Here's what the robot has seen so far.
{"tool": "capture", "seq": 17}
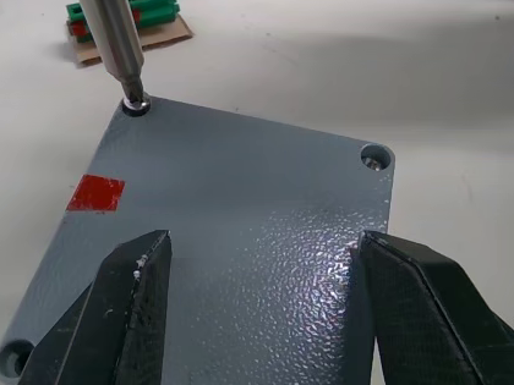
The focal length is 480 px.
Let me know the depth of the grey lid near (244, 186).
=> 114 mm
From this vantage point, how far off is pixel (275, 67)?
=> 212 mm
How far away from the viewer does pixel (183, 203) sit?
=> 112 mm
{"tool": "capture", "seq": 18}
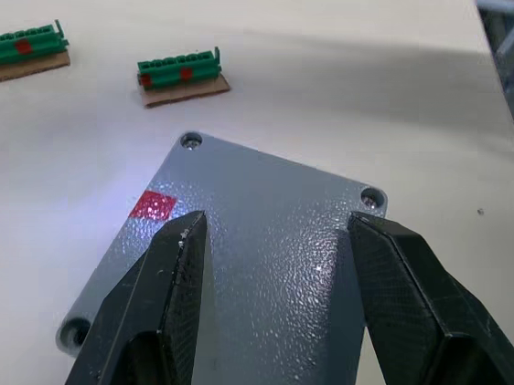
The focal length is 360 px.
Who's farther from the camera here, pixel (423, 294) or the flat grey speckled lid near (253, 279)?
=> the flat grey speckled lid near (253, 279)
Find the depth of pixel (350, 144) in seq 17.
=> 118 mm
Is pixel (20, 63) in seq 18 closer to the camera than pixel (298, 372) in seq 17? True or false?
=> false
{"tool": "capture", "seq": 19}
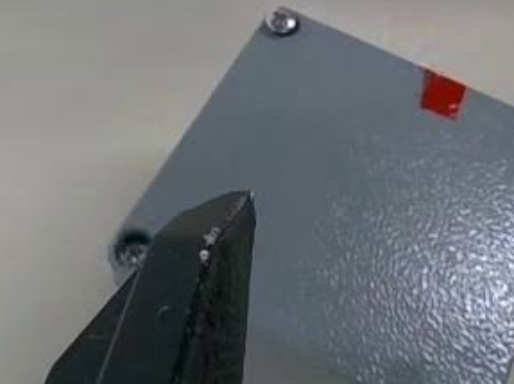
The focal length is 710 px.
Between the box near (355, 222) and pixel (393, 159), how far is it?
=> 17 mm
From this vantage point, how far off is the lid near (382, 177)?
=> 139 mm
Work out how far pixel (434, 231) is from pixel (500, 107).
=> 36 mm
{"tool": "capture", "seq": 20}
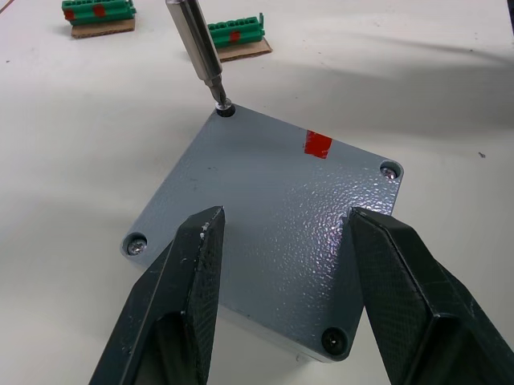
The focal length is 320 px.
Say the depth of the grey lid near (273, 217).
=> 101 mm
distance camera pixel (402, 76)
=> 212 mm
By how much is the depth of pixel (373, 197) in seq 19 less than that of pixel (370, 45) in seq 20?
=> 90 mm
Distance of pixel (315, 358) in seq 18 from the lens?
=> 92 mm
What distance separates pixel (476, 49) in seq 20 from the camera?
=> 226 mm
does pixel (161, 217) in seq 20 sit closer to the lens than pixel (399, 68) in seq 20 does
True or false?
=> true
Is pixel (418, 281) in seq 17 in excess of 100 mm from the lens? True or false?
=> false
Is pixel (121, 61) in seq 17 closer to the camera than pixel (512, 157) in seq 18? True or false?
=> true
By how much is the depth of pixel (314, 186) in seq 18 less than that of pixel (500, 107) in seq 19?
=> 34 mm
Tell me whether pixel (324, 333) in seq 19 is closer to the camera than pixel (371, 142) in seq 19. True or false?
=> true
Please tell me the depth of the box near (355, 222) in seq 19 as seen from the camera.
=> 135 mm
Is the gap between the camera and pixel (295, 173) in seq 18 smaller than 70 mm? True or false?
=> false
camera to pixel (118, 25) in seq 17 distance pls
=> 100 mm
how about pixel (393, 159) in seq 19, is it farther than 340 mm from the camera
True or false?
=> false
